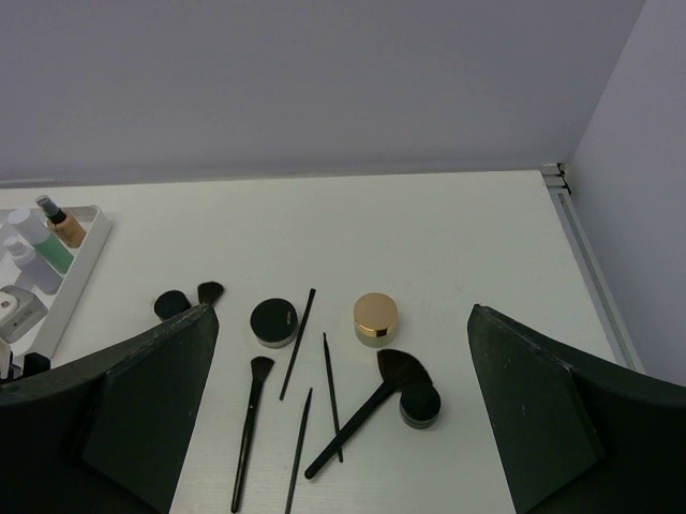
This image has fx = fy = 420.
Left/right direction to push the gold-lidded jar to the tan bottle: left.
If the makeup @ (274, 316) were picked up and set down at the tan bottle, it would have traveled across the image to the left.
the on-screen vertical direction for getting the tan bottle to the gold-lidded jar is down
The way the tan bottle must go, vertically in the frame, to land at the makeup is down.
